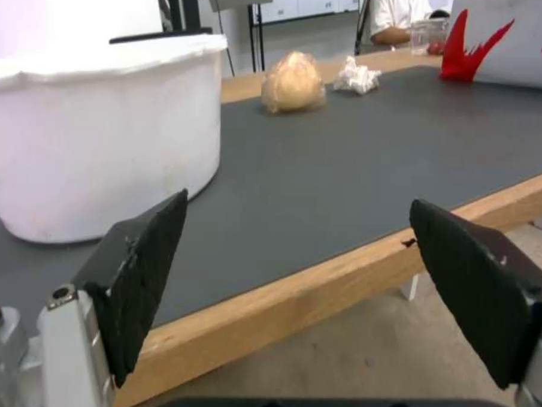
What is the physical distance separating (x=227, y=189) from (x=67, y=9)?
621 mm

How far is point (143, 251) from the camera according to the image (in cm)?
9.1

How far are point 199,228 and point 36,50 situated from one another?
669 millimetres

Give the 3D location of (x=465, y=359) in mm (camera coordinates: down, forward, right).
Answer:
(416, 1008, 691)

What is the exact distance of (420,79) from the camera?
52.5cm

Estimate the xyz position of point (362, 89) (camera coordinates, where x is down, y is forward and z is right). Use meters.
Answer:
(-0.136, 0.459, 0.144)

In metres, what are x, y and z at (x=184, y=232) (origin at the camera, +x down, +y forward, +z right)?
(0.016, 0.211, -0.063)

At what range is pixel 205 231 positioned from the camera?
210 millimetres

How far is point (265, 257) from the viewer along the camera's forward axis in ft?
0.603

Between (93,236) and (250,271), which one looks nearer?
(250,271)

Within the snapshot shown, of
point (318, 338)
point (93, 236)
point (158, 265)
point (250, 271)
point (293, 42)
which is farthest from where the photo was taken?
point (293, 42)

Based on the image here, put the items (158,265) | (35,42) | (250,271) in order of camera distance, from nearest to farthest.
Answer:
(158,265) < (250,271) < (35,42)

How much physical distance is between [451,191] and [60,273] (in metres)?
0.279

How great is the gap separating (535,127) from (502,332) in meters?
0.325

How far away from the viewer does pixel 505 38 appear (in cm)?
40.8

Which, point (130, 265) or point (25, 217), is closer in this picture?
point (130, 265)

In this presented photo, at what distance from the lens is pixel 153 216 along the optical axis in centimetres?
10.3

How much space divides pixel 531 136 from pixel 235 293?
320mm

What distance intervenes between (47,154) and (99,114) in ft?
0.117

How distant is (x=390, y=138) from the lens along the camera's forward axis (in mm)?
317

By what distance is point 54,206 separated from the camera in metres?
0.186

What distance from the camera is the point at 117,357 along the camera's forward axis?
0.079m

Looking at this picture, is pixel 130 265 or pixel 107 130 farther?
pixel 107 130
